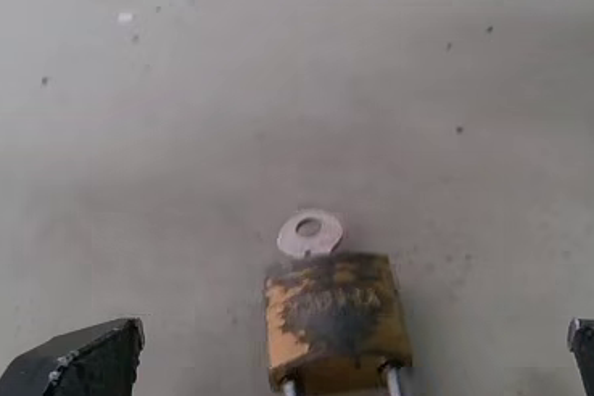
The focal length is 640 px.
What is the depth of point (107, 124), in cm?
16.4
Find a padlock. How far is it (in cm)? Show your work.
Location: (335, 322)
Endpoints: (269, 372), (410, 363)
Size in the image = √((410 - 269)² + (372 - 363)²) = 141 px
Real size ≈ 2.4 cm
Distance from the camera = focal length · real size / size in the image = 640 · 2.4 / 141 = 10.9 cm
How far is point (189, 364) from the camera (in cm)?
11.5
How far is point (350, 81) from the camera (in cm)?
17.0
